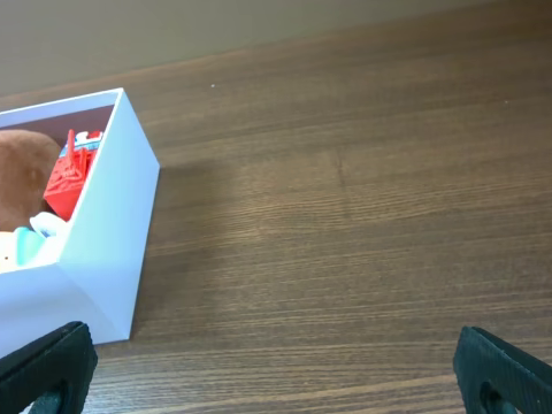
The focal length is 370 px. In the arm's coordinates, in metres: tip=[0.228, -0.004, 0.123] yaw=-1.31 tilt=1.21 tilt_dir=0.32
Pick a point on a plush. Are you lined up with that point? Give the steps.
Plush: at (5, 161)
Going straight down, the gripper lands: below the picture
Offset right in the picture ≈ -0.223 m
Offset up in the picture ≈ 0.184 m
Picture right, in the arm's axes = (cos(yaw), sin(yaw)) = (cos(-1.31), sin(-1.31)) = (0.258, -0.966)
Picture up, in the arm's axes = (-sin(yaw), cos(yaw)) = (0.966, 0.258)
Move = offset right × picture right + offset up × picture up = -0.223 × (0.258, -0.966) + 0.184 × (0.966, 0.258) = (0.120, 0.263) m
Goal = tip + move = (0.228, -0.004) + (0.120, 0.263) = (0.348, 0.259) m
Distance to move = √(0.120² + 0.263²) = 0.289 m
Lined up (within 0.02 m)? 0.289 ≥ 0.02, so no
